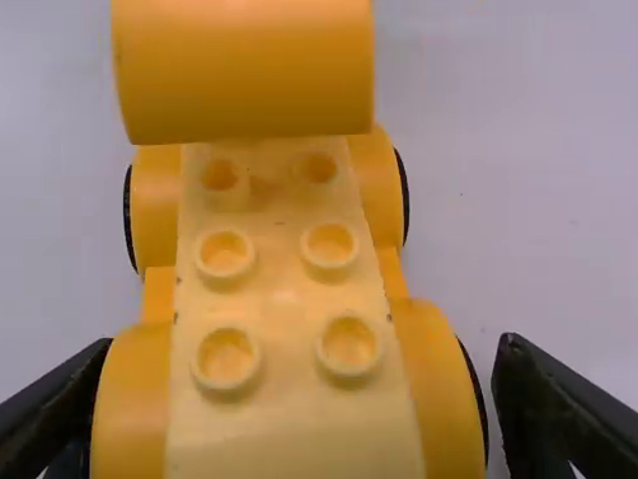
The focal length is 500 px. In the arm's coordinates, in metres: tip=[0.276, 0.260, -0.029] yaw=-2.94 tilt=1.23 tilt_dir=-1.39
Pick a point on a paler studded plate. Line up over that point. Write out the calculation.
Paler studded plate: pixel (286, 418)
Going straight down, the gripper lands at: (310, 363)
Gap right in the picture ≈ -0.004 m
Gap up in the picture ≈ -0.021 m
Picture right, in the arm's axes = (cos(yaw), sin(yaw)) = (cos(-2.94), sin(-2.94)) = (-0.980, -0.200)
Picture up, in the arm's axes = (-sin(yaw), cos(yaw)) = (0.200, -0.980)
Move = gap right × picture right + gap up × picture up = -0.004 × (-0.980, -0.200) + (-0.021) × (0.200, -0.980) = (0.000, 0.021) m
Goal = tip + move = (0.276, 0.260) + (0.000, 0.021) = (0.276, 0.281) m
Length of the move = √(0.000² + 0.021²) = 0.021 m
Lined up before the move (within 0.02 m)? 0.021 ≥ 0.02, so no
